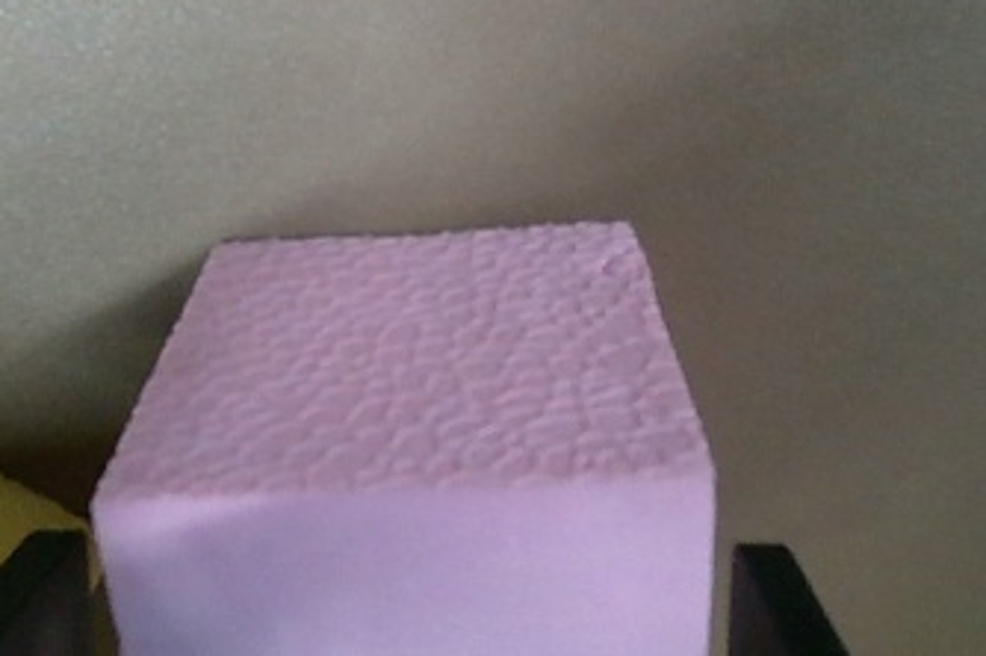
Input: Distance of the pink block at (402, 512) from the gripper fingertips? (in centimetres)
Output: 6.3
